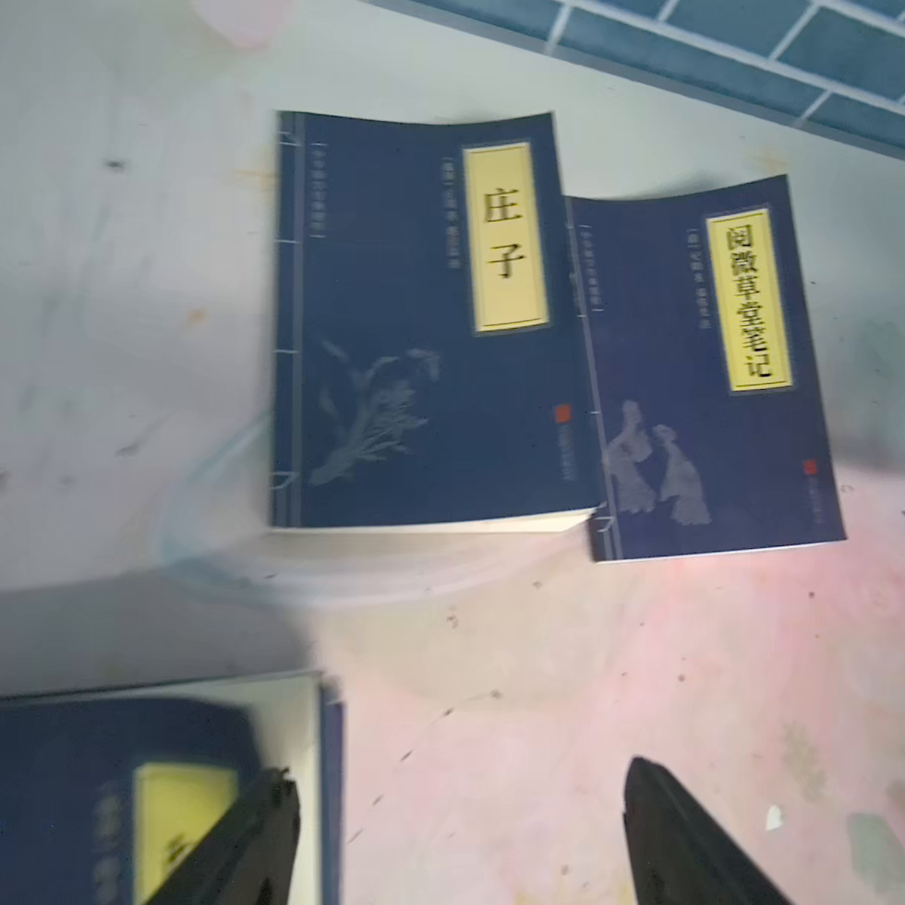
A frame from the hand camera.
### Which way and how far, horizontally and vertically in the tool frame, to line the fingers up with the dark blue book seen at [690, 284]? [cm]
right by 12.4, up by 5.4

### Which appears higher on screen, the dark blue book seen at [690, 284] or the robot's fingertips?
the dark blue book seen at [690, 284]

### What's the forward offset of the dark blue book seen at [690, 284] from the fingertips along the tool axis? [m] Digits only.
0.226

